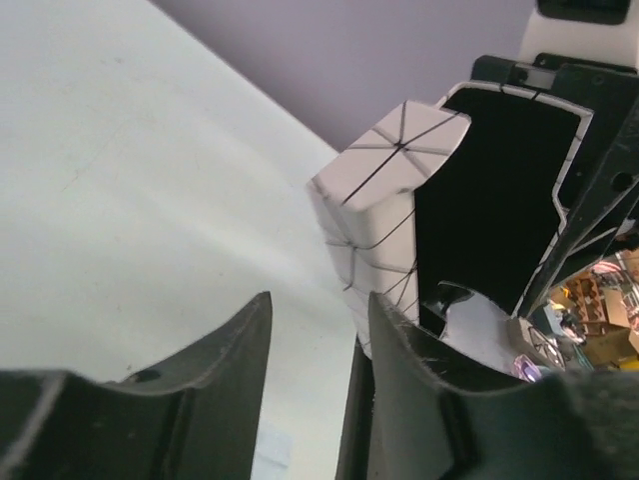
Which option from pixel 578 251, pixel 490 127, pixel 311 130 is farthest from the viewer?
pixel 311 130

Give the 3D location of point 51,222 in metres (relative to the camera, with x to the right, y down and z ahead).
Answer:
(-0.259, -0.020, 0.369)

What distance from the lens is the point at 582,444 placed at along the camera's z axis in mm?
30

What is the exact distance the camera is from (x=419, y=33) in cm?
66.3

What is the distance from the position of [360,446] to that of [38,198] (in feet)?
1.45

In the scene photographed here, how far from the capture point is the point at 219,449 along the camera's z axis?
0.07 m

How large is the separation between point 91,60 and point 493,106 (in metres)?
0.53

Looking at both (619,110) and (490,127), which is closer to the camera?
(490,127)

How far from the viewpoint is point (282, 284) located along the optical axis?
0.51 metres

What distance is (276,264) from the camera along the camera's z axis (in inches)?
20.64

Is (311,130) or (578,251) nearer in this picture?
(578,251)

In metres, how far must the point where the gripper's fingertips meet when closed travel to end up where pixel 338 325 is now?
0.41

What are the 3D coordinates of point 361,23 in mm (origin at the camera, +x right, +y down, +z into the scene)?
(67, -378, 668)

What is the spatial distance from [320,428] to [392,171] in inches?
15.67

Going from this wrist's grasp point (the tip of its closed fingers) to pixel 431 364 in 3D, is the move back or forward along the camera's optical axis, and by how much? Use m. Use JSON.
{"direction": "back", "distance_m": 0.072}

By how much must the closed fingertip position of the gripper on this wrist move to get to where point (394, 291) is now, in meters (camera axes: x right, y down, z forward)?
(0.032, 0.003, 0.015)

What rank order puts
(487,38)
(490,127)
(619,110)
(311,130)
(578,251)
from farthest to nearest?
(311,130) > (487,38) > (578,251) > (619,110) > (490,127)

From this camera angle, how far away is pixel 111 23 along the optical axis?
21.65 inches

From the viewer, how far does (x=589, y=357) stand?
9.936 feet

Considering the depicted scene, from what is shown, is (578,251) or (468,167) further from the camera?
(578,251)

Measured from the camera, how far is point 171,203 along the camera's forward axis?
466 mm

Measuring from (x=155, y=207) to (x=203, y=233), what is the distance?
0.202ft

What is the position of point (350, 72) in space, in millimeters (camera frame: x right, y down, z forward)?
(52, -318, 725)

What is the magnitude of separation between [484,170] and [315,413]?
1.224 ft

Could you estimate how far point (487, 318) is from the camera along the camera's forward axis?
0.82m

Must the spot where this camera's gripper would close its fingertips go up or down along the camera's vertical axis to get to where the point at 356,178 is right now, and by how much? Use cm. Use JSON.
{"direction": "up", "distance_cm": 3.9}

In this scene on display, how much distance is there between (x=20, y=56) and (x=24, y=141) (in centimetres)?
12.0
